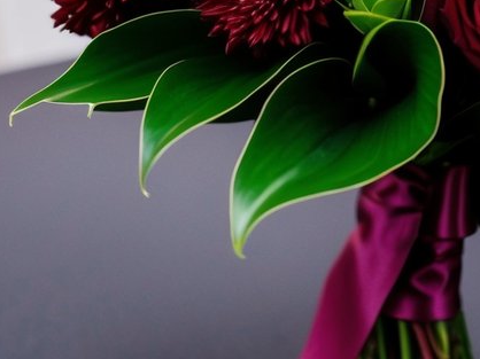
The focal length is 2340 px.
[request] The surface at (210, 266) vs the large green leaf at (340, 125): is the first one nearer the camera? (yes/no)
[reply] no
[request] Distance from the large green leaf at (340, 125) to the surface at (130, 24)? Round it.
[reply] Best guess: 10 centimeters.
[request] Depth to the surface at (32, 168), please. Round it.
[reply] The depth is 148 centimeters.
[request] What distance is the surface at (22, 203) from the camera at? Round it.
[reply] Looks like 142 centimeters.
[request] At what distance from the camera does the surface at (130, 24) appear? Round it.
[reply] The camera is 102 centimeters from the surface at (130, 24).
